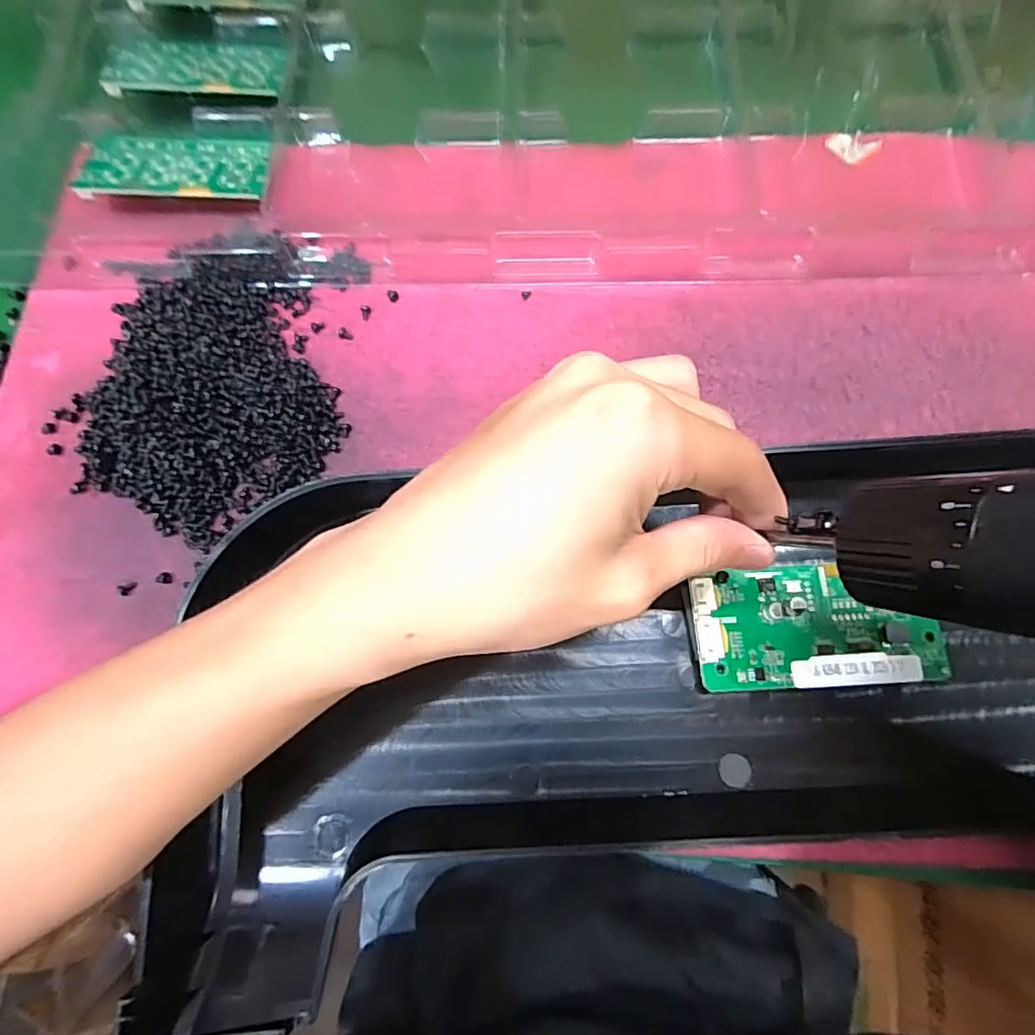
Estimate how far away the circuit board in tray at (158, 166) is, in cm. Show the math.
Edge pixels: (80, 165), (269, 170)
Actual size ≈ 9.7 cm
Size in pixels = √((269 - 80)² + (170 - 165)²) = 189 px
Focal length ≈ 570 px
Distance = focal length · actual size / size in pixels = 570 · 9.7 / 189 = 29.3 cm
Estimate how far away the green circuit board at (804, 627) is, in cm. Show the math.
Edge pixels: (691, 637), (939, 623)
Actual size ≈ 10.0 cm
Size in pixels = √((939 - 691)² + (637 - 623)²) = 248 px
Distance = focal length · actual size / size in pixels = 570 · 10.0 / 248 = 23.0 cm
